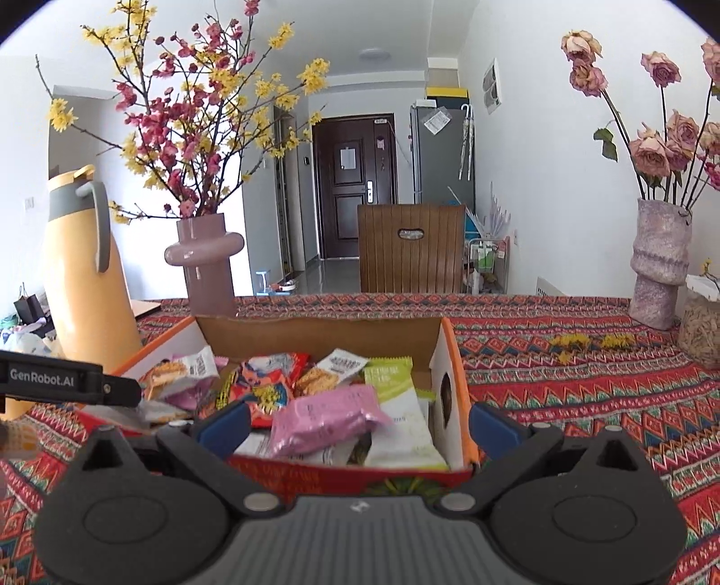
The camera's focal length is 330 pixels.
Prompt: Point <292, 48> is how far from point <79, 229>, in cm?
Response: 369.9 centimeters

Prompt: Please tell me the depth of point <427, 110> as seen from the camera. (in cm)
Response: 253.2 centimeters

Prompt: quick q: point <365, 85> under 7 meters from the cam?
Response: yes

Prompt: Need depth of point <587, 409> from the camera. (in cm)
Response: 29.0 centimeters

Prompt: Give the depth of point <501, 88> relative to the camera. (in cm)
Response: 156.8 centimeters

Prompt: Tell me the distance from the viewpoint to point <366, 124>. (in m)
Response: 4.074 meters

